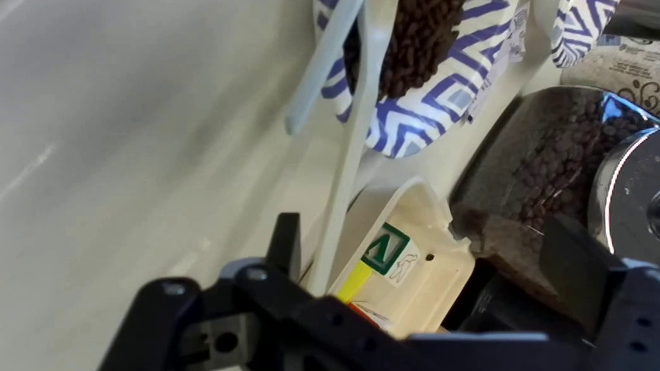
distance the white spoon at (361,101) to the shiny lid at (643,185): 24.9 centimeters
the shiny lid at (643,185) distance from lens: 32.0 centimeters
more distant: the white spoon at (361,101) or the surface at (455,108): The surface at (455,108)
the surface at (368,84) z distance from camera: 18.3 centimeters
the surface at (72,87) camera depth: 13.8 centimeters
